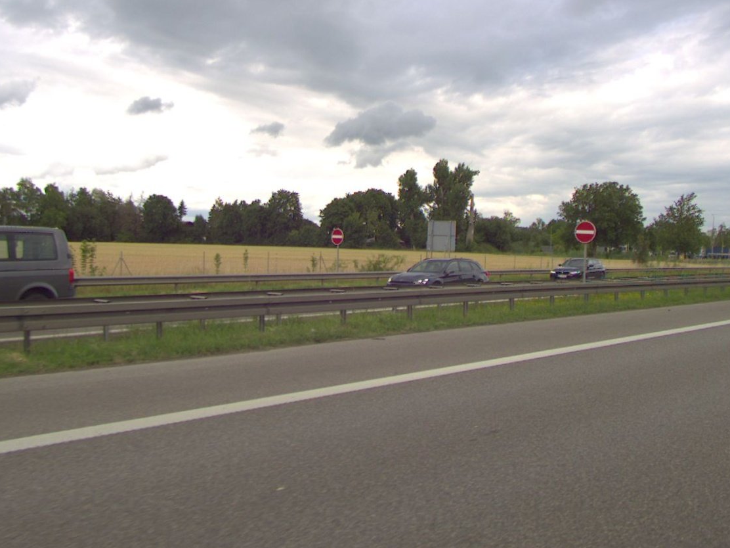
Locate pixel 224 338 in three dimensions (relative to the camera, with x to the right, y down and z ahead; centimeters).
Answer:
(-221, 97, 1007)

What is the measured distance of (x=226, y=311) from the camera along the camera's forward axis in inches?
404

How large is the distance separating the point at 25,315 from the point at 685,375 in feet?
27.6

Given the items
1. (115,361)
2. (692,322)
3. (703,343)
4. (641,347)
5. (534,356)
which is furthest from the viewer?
(692,322)

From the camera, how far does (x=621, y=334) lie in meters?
12.9

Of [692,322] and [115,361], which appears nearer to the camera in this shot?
[115,361]

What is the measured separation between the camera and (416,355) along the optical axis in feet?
31.5

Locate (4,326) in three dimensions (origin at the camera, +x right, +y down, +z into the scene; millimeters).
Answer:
(-4545, 647, 7864)

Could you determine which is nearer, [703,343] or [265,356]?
[265,356]

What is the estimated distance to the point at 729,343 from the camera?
11970 mm

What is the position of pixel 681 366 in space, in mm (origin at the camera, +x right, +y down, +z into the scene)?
(4263, 1201, 9328)

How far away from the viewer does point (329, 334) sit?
1135 centimetres

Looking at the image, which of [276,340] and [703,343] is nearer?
[276,340]

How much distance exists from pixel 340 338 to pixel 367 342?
0.62 metres

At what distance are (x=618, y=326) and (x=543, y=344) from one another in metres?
4.01

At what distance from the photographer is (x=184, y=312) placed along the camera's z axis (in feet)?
31.9

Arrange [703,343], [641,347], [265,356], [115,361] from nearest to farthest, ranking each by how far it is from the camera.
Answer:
[115,361] → [265,356] → [641,347] → [703,343]

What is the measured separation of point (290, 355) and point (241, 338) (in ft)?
4.25

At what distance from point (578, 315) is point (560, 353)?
686 centimetres

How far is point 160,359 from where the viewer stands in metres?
8.74

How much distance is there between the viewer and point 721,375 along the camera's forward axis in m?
8.76

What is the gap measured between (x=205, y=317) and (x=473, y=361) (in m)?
4.09

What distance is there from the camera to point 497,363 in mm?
9174
